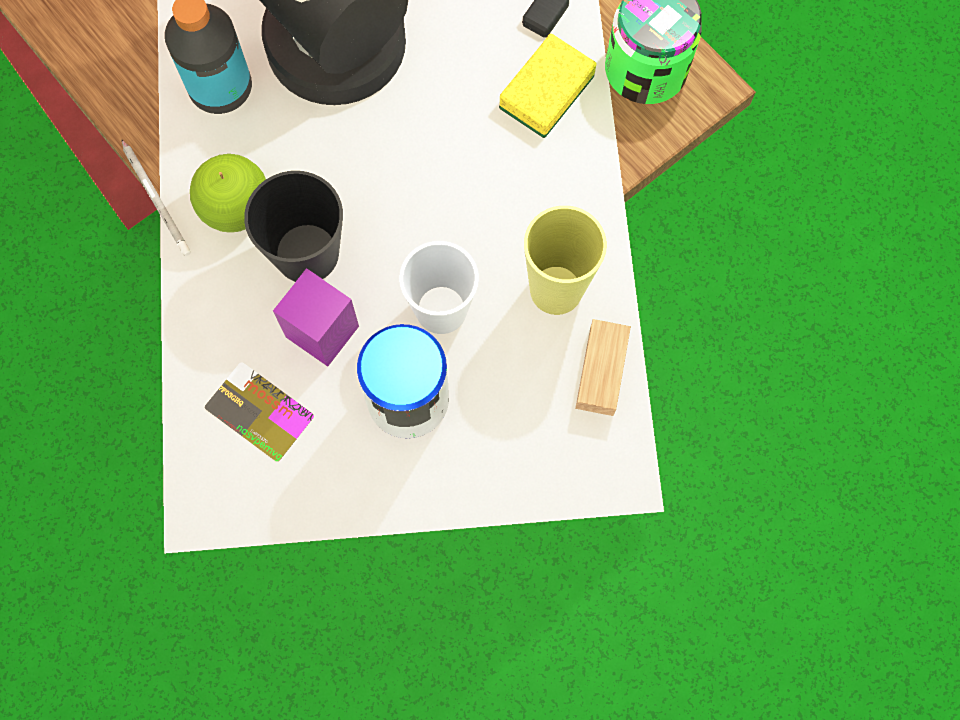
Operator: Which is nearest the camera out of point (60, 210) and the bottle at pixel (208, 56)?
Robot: The bottle at pixel (208, 56) is nearer.
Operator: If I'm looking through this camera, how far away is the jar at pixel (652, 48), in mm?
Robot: About 1100 mm from the camera.
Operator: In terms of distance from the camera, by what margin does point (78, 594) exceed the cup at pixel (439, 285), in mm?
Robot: I'd say 853 mm.
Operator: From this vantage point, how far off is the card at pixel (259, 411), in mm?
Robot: Depth: 1103 mm.
